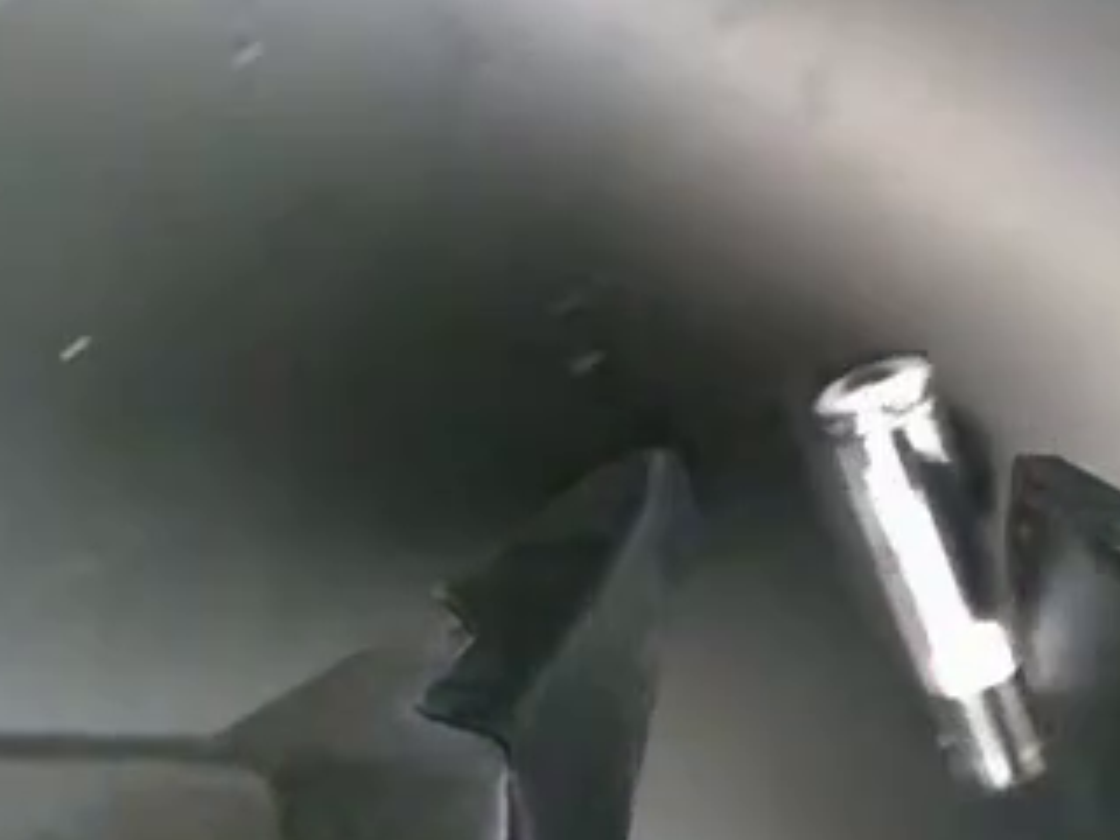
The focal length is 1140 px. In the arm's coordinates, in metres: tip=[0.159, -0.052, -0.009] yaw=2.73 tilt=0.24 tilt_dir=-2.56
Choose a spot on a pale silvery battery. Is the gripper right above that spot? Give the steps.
Pale silvery battery: at (915, 565)
Spot straight below the gripper: (818, 505)
Error right in the image ≈ 0.008 m
Error up in the image ≈ -0.004 m
Image right, in the arm's axes = (cos(yaw), sin(yaw)) = (cos(2.73), sin(2.73)) = (-0.916, 0.400)
Image up, in the arm's axes = (-sin(yaw), cos(yaw)) = (-0.400, -0.916)
Move = error right * image right + error up * image up = 0.008 * (-0.916, 0.400) + (-0.004) * (-0.400, -0.916) = (-0.006, 0.007) m
New position = tip + move = (0.159, -0.052) + (-0.006, 0.007) = (0.153, -0.045) m
Length of the move = sqrt((-0.006)^2 + 0.007^2) = 0.009 m
Lined up (within 0.02 m)? 0.009 < 0.02, so yes
